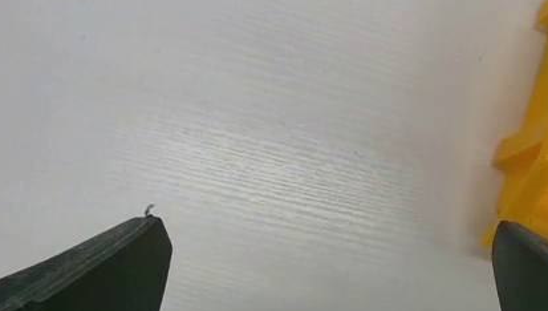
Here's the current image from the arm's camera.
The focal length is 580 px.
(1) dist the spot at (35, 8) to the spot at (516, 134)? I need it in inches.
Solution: 10.9 in
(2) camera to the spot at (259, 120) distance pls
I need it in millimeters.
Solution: 328 mm
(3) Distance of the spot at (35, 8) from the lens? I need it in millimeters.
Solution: 344 mm
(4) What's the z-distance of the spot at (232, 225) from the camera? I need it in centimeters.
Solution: 31.8 cm
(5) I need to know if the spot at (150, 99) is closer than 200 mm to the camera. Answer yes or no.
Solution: no
